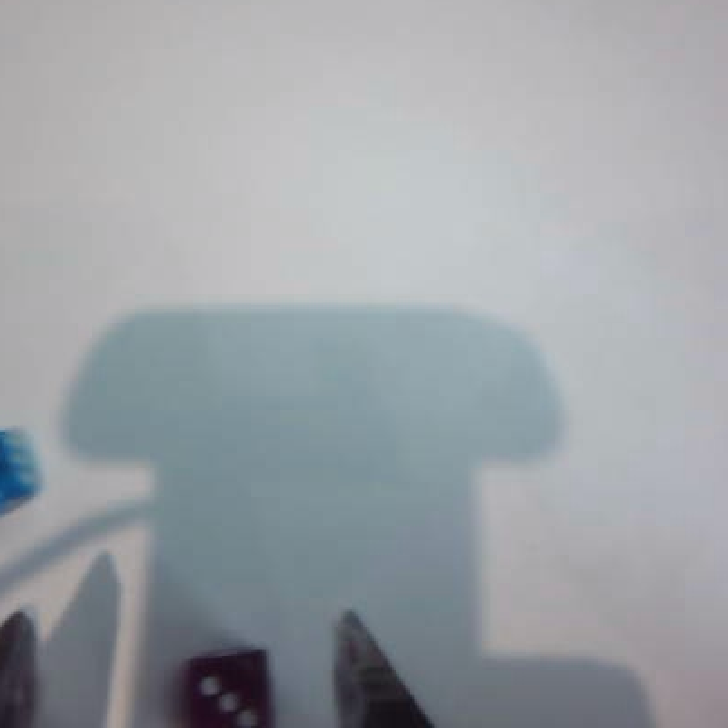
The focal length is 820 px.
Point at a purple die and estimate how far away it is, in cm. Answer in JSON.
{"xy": [228, 692], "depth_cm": 11.9}
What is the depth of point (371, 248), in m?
0.15
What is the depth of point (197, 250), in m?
0.15
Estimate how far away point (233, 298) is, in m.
0.15
